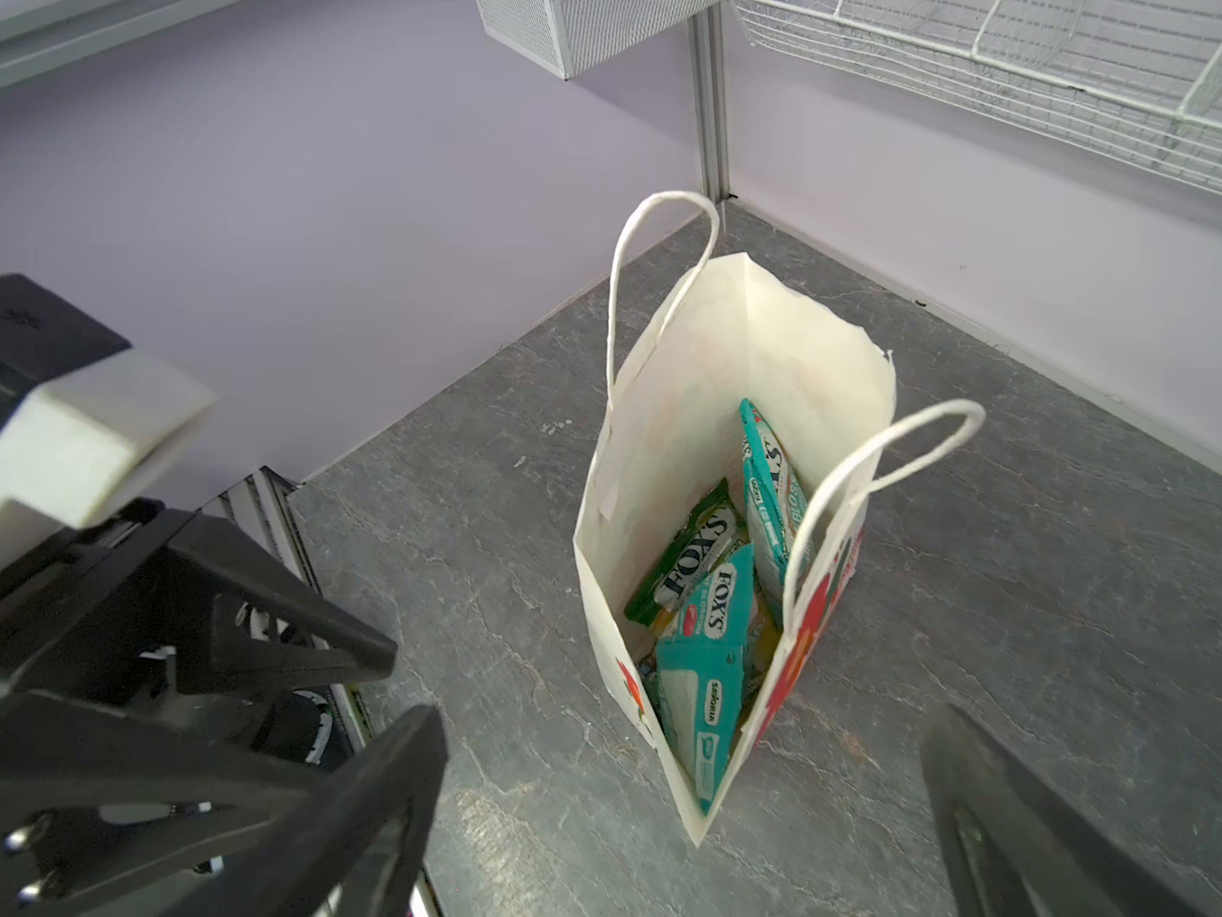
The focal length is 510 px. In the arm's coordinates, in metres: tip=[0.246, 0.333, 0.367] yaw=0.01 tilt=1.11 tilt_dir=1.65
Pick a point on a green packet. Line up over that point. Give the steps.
Green packet: at (683, 563)
Spot straight below the gripper: (740, 816)
Error right in the image ≈ -0.031 m
Error up in the image ≈ 0.156 m
Image right, in the arm's axes = (cos(yaw), sin(yaw)) = (cos(0.01), sin(0.01)) = (1.000, 0.010)
Image up, in the arm's axes = (-sin(yaw), cos(yaw)) = (-0.010, 1.000)
Move = error right × image right + error up × image up = -0.031 × (1.000, 0.010) + 0.156 × (-0.010, 1.000) = (-0.033, 0.156) m
Target = tip + move = (0.246, 0.333) + (-0.033, 0.156) = (0.213, 0.489) m
Distance to move = √((-0.033)² + 0.156²) = 0.159 m
Lined up before the move (within 0.02 m)? 0.159 ≥ 0.02, so no
